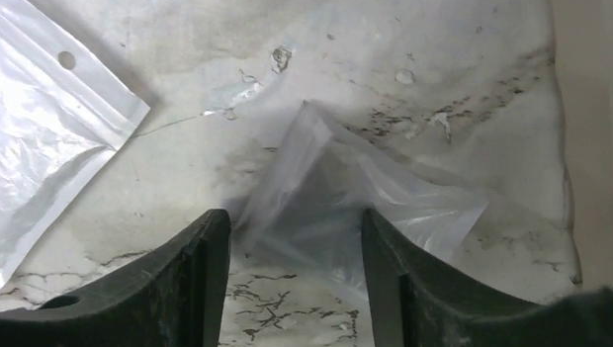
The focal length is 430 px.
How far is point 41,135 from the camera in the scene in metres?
0.148

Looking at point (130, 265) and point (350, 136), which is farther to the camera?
point (350, 136)

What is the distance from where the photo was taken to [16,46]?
0.457 feet

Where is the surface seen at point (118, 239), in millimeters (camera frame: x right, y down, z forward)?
(-70, 25, 161)

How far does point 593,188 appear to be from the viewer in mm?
129

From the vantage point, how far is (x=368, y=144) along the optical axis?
14.7 centimetres

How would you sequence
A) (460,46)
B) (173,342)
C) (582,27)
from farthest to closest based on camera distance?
(460,46) > (582,27) > (173,342)

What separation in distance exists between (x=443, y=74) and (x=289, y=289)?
0.096m

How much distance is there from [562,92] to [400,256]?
0.085 m

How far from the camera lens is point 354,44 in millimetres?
139

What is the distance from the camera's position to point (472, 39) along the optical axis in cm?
13.7

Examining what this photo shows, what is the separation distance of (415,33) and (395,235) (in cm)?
6.7

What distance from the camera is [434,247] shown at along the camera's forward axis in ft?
0.507

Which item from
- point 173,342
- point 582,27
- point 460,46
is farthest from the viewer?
point 460,46

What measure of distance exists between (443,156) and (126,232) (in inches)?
4.66

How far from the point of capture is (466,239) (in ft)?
0.518

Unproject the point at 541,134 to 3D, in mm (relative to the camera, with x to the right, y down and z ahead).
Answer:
(81, -13, 146)

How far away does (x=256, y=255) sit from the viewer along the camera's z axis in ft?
0.529

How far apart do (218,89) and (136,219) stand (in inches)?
2.27

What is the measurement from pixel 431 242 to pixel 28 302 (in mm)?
157

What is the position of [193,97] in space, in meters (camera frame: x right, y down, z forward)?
(-0.038, -0.026, 0.144)

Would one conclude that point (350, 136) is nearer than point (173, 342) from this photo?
No
